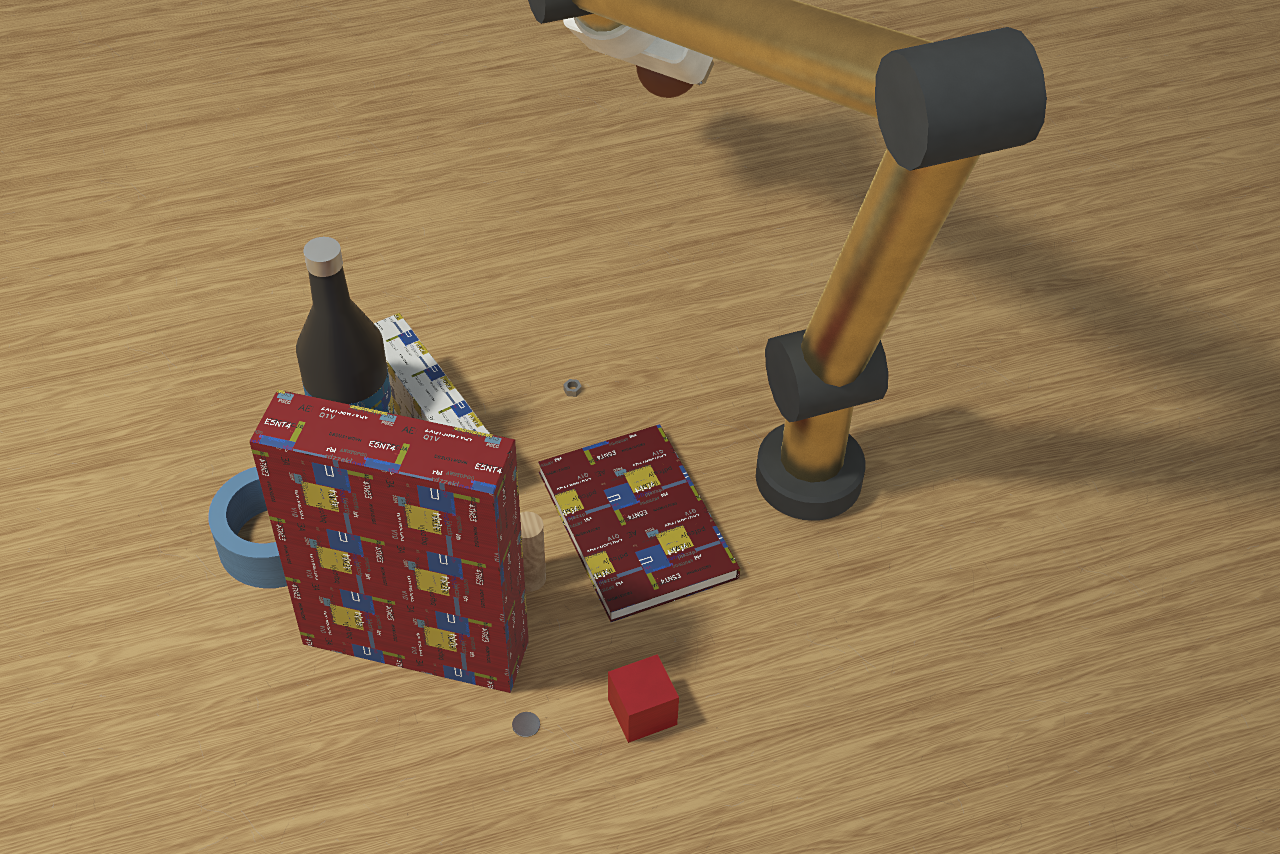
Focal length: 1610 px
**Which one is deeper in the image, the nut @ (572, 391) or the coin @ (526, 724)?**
the nut

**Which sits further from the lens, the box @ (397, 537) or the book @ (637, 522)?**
the book

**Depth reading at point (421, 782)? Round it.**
4 ft

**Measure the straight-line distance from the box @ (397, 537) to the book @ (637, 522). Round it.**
1 ft

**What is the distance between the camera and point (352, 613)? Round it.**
4 ft

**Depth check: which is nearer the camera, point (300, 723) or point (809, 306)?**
point (300, 723)

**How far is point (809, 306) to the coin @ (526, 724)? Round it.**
2 ft

